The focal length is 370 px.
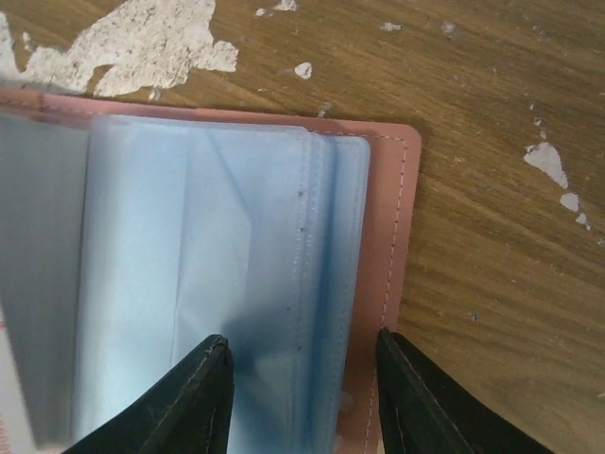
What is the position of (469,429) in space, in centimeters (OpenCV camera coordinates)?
(2.4, 2.9, 5.3)

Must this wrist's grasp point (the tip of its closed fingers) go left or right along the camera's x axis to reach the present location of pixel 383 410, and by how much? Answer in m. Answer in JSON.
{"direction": "right", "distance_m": 0.020}

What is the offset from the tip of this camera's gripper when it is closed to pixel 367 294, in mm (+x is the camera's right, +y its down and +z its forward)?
(16, -16, 1)

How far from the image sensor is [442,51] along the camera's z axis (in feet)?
0.314

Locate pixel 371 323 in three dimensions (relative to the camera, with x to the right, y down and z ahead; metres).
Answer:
(0.018, 0.025, 0.098)

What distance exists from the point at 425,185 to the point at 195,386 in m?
0.072

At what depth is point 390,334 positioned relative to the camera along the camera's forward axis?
0.092 metres

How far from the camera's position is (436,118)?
97mm

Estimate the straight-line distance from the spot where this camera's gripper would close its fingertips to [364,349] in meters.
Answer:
0.016

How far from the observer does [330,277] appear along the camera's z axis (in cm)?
9.3

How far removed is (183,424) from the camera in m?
0.064

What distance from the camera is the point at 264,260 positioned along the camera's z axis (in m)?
0.090

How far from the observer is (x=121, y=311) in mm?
98

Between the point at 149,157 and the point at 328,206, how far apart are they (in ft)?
0.156

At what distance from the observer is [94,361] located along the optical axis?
3.96 inches

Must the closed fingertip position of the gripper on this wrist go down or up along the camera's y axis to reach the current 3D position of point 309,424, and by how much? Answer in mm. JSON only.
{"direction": "down", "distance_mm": 18}

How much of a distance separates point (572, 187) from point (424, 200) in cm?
3.8

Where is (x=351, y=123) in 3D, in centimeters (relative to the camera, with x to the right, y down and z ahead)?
(1.3, -2.8, 9.8)

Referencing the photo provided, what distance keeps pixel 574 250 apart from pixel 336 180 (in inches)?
2.57

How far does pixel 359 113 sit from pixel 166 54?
0.182 feet

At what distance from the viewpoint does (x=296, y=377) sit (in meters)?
0.092

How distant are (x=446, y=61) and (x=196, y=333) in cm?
9.6
